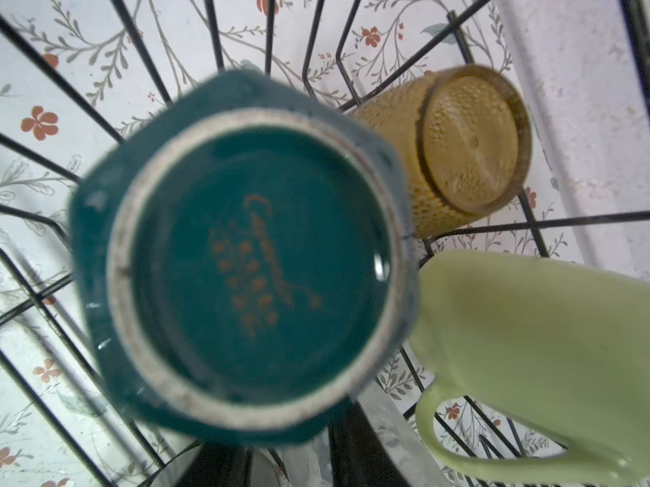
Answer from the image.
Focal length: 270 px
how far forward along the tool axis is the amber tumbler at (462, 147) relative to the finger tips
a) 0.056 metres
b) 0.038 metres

b

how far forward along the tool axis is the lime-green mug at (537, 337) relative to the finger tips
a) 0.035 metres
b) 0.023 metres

b

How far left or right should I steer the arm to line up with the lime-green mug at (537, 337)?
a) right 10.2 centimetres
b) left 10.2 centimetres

a

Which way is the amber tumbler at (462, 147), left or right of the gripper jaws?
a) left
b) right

b

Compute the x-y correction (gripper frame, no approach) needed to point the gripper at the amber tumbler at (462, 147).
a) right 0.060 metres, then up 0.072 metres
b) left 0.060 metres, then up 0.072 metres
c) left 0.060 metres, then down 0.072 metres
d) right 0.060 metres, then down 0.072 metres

a

